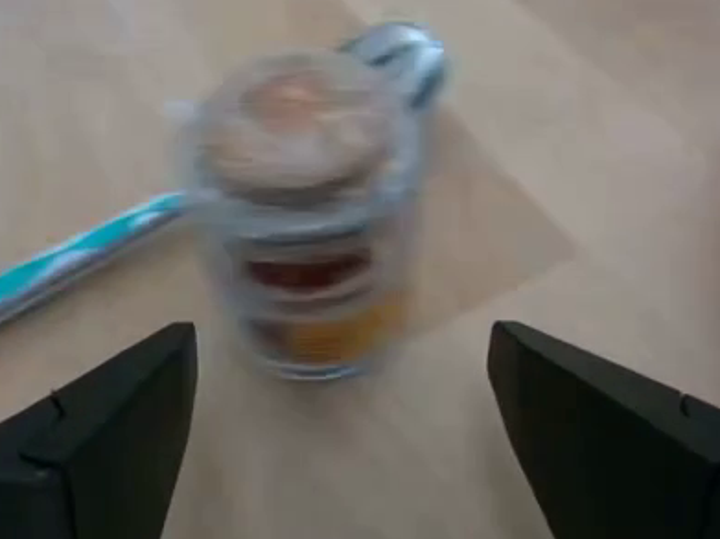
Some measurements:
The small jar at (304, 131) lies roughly 4.2 cm from the fingertips.
